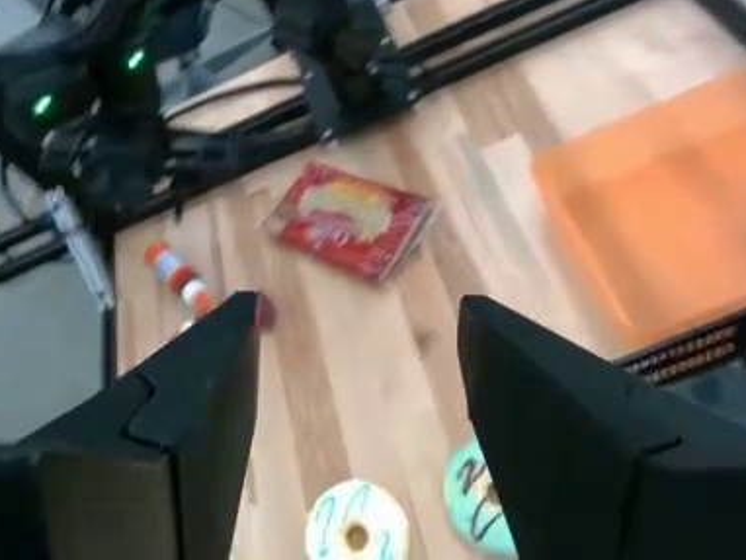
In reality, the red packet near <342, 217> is 99mm wide.
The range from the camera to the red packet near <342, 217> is 681mm.
